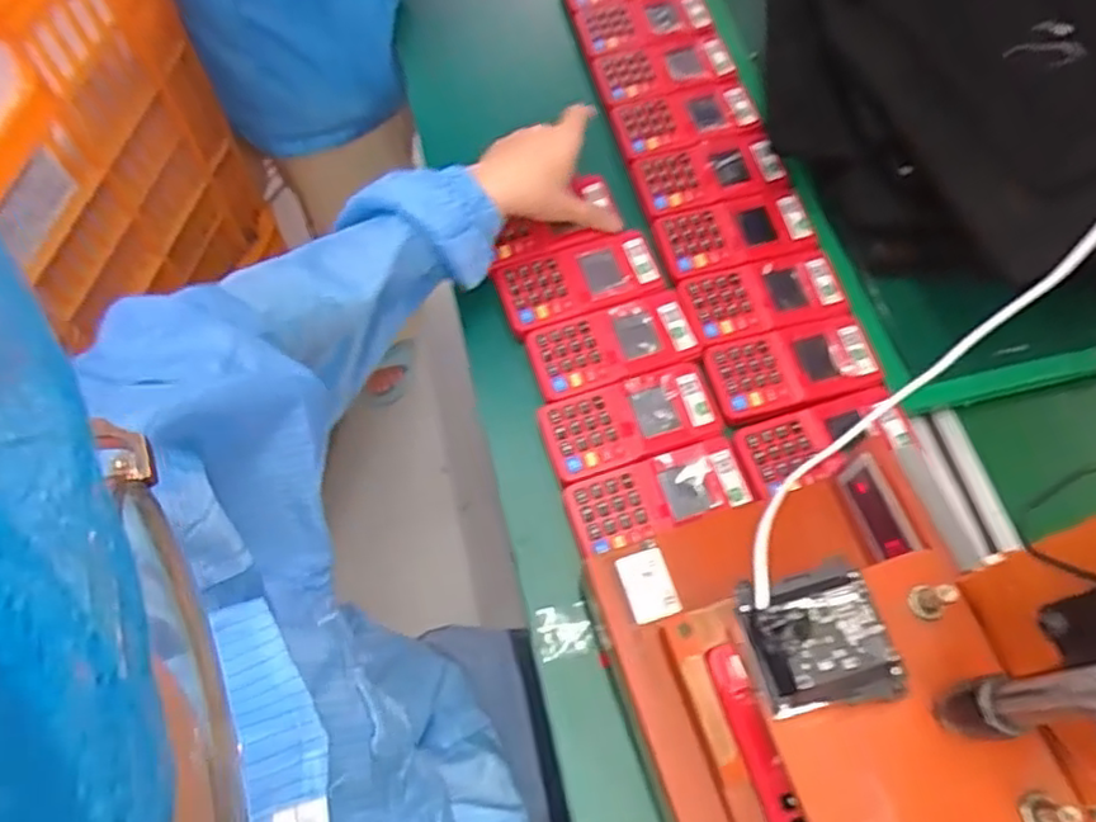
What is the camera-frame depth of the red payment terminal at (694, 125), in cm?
66.7
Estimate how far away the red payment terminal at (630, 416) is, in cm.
55.2
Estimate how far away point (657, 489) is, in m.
0.518
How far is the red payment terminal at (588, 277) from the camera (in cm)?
59.7
